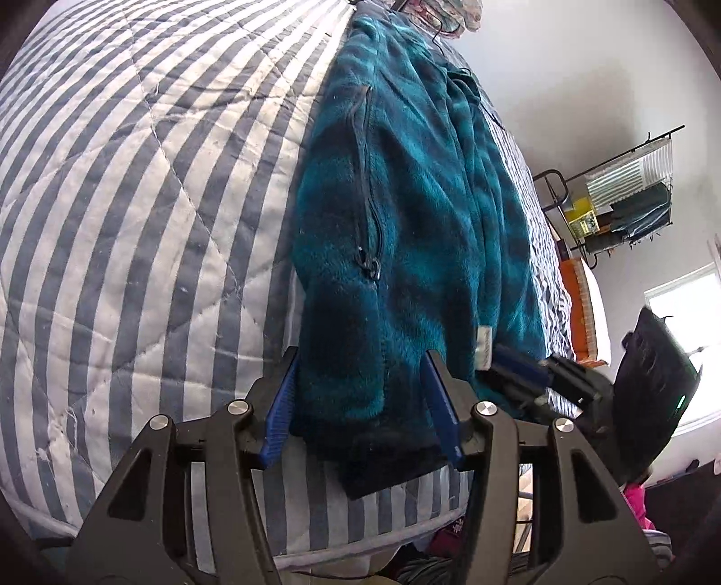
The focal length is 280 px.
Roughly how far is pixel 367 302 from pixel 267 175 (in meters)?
0.10

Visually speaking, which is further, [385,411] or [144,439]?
[385,411]

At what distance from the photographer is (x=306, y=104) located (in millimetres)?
187

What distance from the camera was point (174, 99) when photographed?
119 millimetres

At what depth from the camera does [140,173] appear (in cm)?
10.3

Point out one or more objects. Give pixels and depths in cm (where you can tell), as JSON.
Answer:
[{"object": "wire rack", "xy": [617, 162]}, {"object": "teal fleece jacket", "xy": [419, 225], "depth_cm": 16.3}, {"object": "striped quilt", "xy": [135, 202], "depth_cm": 9.9}]

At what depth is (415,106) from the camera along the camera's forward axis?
0.23 meters

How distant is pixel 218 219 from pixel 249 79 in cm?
13.0

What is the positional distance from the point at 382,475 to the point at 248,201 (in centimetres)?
16.2

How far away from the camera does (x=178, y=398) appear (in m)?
0.09

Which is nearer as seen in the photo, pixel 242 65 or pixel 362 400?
pixel 362 400

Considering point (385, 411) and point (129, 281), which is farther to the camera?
point (385, 411)

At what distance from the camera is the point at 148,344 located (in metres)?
0.09

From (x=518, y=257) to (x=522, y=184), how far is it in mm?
421

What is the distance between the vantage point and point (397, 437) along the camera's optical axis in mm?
123

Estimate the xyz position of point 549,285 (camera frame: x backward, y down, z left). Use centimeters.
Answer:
(-44.2, 0.0, -36.2)

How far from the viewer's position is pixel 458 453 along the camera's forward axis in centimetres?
6.5

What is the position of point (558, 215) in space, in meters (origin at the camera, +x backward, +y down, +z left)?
(-2.097, -0.660, -1.883)
